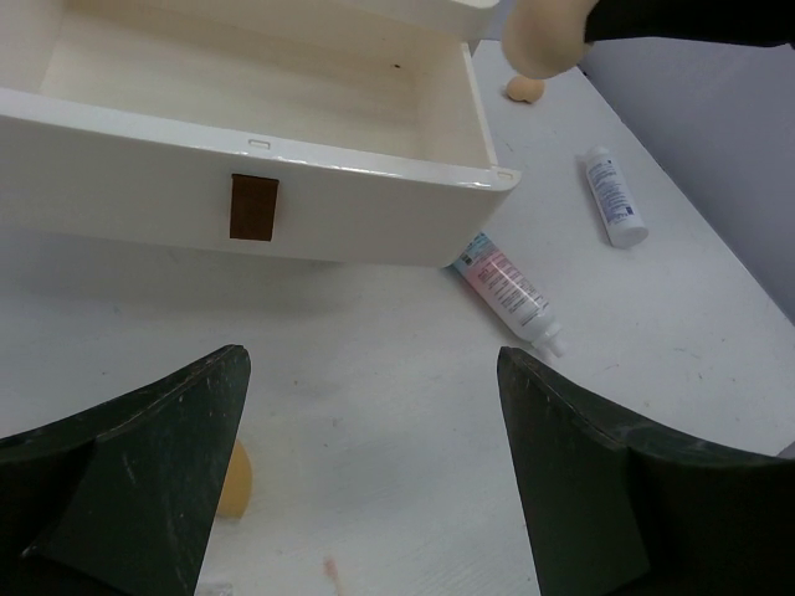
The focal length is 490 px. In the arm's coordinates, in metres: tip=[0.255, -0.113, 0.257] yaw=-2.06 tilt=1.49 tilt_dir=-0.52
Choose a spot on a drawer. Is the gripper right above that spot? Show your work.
Drawer: pixel (377, 127)
Going straight down, the gripper lands at: (268, 511)
Offset right in the picture ≈ 0.021 m
Offset up in the picture ≈ 0.218 m
Picture right, in the arm's axes = (cos(yaw), sin(yaw)) = (cos(-2.06), sin(-2.06)) = (-0.470, -0.883)
Picture up, in the arm's axes = (-sin(yaw), cos(yaw)) = (0.883, -0.470)
Move = offset right × picture right + offset up × picture up = 0.021 × (-0.470, -0.883) + 0.218 × (0.883, -0.470) = (0.183, -0.121) m
Target = tip + move = (0.255, -0.113) + (0.183, -0.121) = (0.438, -0.234) m
Length of the move = √(0.183² + (-0.121)²) = 0.219 m
Lined up (within 0.02 m)? 0.219 ≥ 0.02, so no
